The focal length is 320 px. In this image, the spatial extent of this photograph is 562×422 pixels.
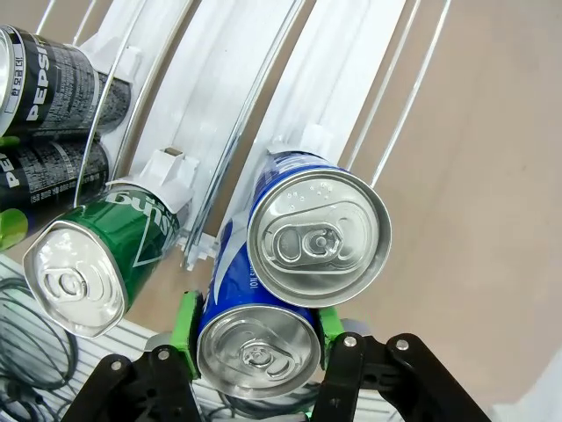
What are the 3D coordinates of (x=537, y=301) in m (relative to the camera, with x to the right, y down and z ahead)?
(0.335, 0.107, 0.311)

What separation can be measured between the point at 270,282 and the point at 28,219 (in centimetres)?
12.5

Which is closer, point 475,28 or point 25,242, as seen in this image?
point 475,28

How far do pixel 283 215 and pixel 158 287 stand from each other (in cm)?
20.1

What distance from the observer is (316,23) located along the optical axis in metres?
0.207

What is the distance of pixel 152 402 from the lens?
8.6 cm

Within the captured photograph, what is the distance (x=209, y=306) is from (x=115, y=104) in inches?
6.13

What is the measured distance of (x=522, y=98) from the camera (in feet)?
0.785

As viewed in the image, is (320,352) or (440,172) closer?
(320,352)

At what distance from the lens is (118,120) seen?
0.204 m

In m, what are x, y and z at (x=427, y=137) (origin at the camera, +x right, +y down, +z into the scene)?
(0.123, -0.068, 0.244)

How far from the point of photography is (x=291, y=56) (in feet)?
0.699

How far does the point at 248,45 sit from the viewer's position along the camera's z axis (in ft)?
0.685

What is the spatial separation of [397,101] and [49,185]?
250mm

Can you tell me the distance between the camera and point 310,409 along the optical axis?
1.610 feet

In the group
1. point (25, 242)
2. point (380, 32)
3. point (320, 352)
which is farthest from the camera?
point (25, 242)

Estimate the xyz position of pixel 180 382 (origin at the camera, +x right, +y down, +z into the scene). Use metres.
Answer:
(-0.030, 0.049, 0.084)

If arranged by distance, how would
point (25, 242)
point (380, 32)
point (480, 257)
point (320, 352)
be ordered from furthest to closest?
point (480, 257) → point (25, 242) → point (380, 32) → point (320, 352)

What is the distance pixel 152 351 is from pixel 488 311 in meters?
0.354

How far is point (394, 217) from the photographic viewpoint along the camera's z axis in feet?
0.855

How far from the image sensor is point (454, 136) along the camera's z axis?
0.246 m

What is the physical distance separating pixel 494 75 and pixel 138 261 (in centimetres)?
32.1

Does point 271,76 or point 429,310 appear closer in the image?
point 271,76
